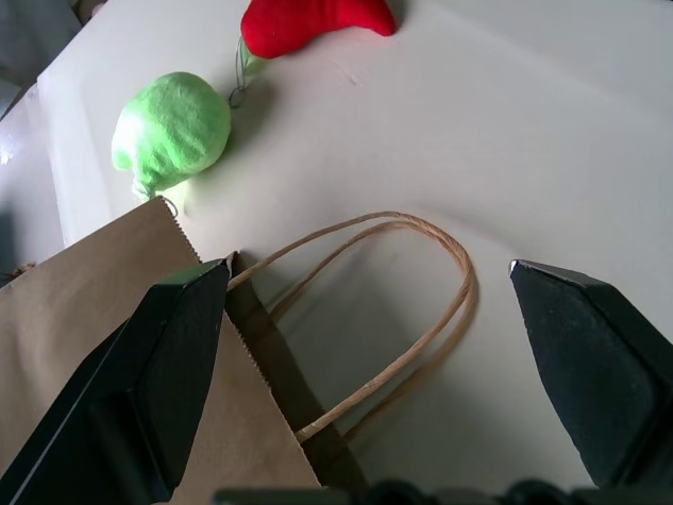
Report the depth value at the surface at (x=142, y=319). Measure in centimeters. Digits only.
7.2

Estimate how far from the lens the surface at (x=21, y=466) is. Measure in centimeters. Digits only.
5.3

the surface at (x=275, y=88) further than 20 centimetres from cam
Yes.

